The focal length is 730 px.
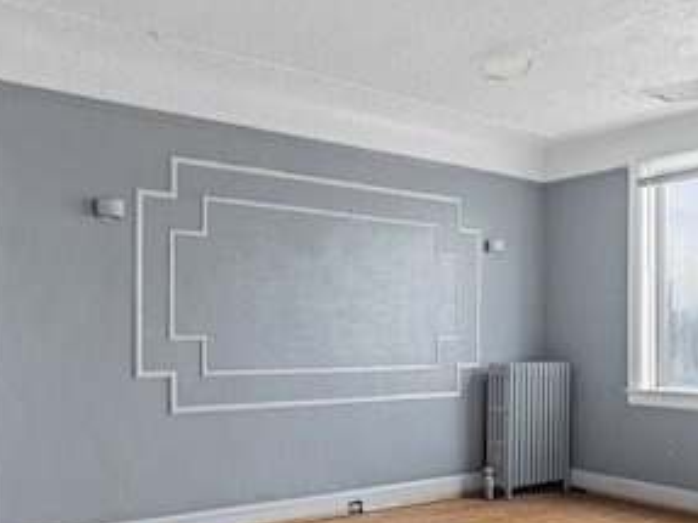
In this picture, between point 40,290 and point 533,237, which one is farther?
point 533,237

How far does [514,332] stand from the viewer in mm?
5793

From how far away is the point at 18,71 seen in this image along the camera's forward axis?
11.4 feet

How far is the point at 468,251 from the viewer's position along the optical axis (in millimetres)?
5516

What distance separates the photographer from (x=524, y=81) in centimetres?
448

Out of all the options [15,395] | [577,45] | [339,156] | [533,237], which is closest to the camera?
[15,395]

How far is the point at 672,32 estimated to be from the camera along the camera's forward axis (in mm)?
3817

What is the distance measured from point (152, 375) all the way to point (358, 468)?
1.60 metres

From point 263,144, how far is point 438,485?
2621mm

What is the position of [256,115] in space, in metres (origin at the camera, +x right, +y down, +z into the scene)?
(-0.57, -0.85, 4.40)

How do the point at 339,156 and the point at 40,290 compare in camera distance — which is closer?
the point at 40,290

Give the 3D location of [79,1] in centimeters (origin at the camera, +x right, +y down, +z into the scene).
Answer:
(-119, -113, 320)

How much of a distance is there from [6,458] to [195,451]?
104 centimetres

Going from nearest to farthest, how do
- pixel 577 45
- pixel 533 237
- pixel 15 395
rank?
pixel 15 395
pixel 577 45
pixel 533 237

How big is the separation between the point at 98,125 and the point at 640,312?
390 centimetres

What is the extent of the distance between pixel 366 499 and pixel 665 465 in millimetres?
2086

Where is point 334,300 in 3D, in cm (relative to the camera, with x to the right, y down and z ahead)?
(-11, 26, 466)

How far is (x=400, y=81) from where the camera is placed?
439 centimetres

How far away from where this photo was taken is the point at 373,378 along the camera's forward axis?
4818 millimetres

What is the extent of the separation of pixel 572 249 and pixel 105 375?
376 cm

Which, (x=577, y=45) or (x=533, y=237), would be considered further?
(x=533, y=237)

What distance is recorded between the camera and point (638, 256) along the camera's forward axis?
549 centimetres

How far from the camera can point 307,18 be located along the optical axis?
3486 mm
